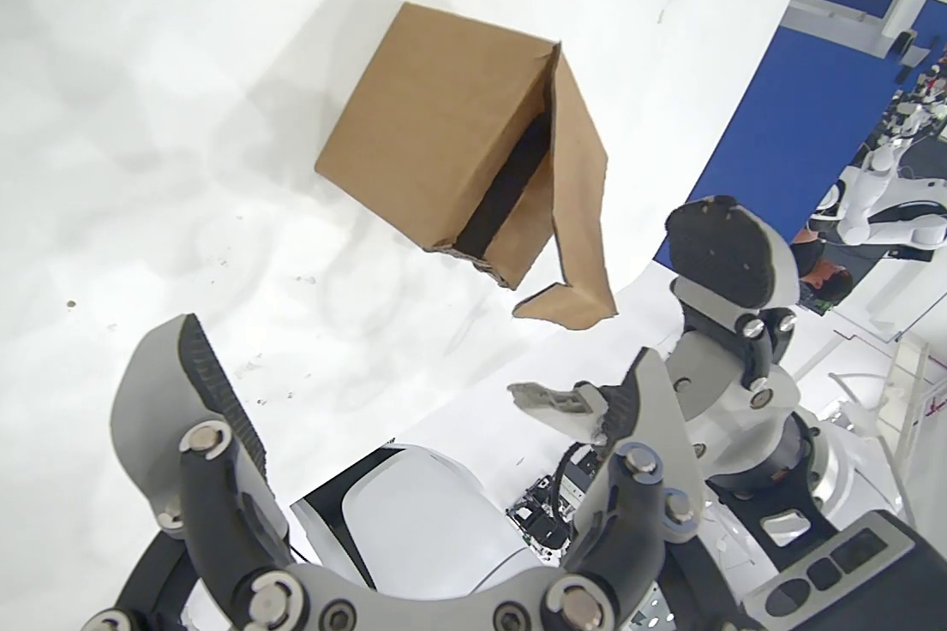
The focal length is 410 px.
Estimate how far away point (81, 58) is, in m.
0.12
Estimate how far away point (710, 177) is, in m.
1.00
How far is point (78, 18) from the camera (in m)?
0.11
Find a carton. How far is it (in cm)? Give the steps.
Pixel: (440, 128)
Endpoints: (441, 252), (572, 70)
Size in the image = √((572 - 441)² + (252 - 70)²) = 224 px
Real size ≈ 8.1 cm
Depth = focal length × real size / size in the image = 410 × 8.1 / 224 = 14.8 cm
